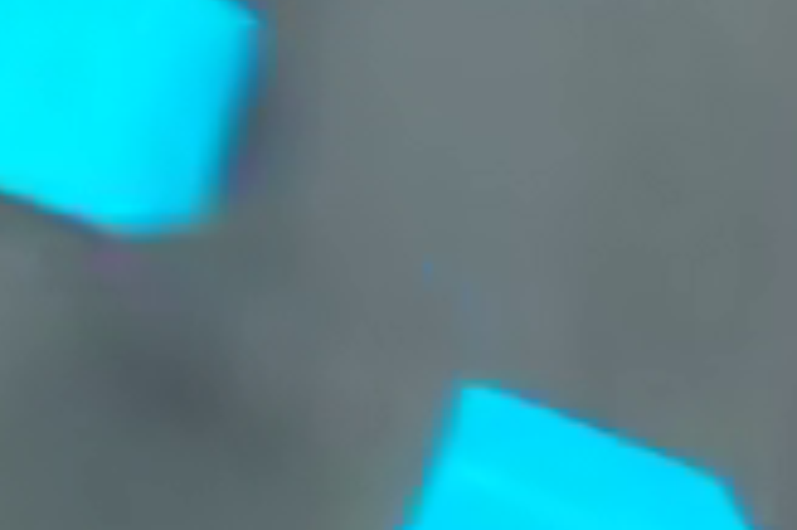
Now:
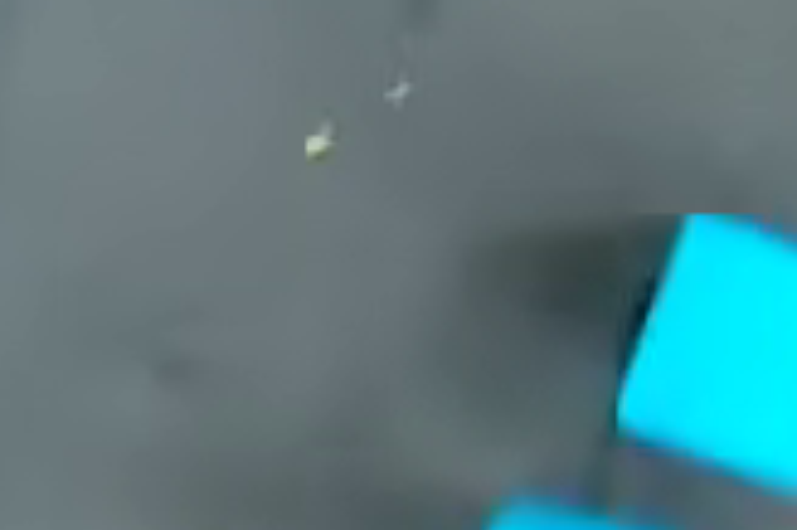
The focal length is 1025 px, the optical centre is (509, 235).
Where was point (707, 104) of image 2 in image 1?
out of view
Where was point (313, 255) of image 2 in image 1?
out of view
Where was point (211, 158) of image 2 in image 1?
out of view
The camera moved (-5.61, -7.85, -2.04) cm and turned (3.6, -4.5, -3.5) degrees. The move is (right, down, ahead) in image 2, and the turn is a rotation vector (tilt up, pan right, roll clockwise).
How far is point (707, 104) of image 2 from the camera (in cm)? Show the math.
Match in image 1: out of view, so can't triangulate
Depth ≈ 16.6 cm
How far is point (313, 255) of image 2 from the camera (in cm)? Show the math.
Match in image 1: out of view, so can't triangulate
Depth ≈ 17.6 cm
